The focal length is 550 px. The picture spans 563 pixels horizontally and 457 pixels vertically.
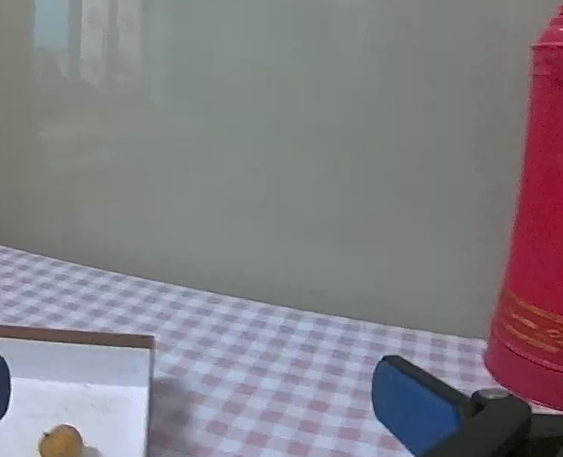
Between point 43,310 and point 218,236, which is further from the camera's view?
point 218,236

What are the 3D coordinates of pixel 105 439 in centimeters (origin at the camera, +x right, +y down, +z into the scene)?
(-11.3, 14.2, 34.3)

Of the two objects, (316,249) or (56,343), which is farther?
(316,249)

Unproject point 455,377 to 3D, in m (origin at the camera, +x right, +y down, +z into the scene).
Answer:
(0.158, 0.131, 0.473)

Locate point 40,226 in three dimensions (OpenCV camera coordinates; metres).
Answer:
(-0.328, -0.003, 0.720)

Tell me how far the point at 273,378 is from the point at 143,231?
0.299 m

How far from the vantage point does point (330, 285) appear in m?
0.620

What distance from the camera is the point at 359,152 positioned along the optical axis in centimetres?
58.1

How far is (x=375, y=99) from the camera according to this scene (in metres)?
0.565

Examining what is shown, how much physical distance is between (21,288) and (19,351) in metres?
0.198

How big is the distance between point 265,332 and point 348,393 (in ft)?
0.404

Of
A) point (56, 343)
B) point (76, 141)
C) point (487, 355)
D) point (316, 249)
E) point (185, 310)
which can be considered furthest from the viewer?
point (76, 141)

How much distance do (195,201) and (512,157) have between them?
0.356 meters

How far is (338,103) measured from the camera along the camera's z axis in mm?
576

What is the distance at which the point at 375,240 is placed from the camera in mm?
595

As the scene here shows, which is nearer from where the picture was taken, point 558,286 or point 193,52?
point 558,286

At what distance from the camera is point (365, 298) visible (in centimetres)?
61.2

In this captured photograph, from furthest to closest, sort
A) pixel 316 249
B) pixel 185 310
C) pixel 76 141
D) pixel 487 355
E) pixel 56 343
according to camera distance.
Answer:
pixel 76 141
pixel 316 249
pixel 185 310
pixel 487 355
pixel 56 343

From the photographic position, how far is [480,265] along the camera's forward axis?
22.38 inches

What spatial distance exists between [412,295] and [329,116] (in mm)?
210

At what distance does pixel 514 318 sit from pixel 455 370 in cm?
7.2

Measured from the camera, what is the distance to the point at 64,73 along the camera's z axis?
2.162 ft

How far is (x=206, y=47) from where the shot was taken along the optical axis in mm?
601
